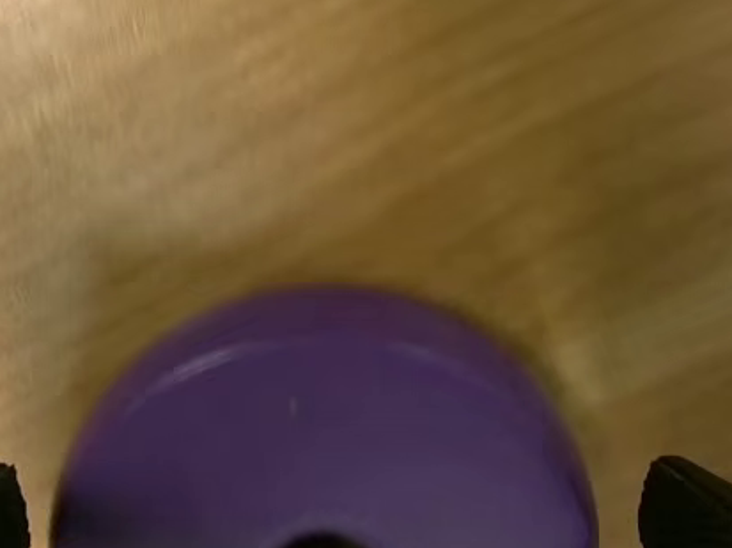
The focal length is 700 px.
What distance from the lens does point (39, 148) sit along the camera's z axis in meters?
0.096

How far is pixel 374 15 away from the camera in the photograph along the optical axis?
0.308 ft

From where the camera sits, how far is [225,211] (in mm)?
99

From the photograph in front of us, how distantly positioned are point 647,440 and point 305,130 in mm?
71

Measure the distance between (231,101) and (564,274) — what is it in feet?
0.178

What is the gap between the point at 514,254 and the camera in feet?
0.339

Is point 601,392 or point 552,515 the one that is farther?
point 601,392

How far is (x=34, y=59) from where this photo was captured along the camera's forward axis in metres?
0.093

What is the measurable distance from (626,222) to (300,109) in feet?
0.164

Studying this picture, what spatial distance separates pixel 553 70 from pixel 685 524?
5.9 cm

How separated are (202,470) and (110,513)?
0.014 m

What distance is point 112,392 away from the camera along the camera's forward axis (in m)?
0.090

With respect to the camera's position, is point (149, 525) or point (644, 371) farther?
point (644, 371)

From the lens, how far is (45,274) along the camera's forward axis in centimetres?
10.1

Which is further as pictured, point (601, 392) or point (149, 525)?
point (601, 392)

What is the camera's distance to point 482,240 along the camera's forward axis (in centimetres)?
10.2

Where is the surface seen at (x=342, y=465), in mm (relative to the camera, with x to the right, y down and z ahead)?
(-3, 23, 85)

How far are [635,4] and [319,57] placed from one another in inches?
1.72

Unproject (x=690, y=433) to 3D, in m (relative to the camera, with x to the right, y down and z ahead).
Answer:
(0.050, 0.025, 0.112)

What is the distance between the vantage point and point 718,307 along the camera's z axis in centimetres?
10.7

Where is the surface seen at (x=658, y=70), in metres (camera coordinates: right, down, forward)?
(0.041, -0.028, 0.098)
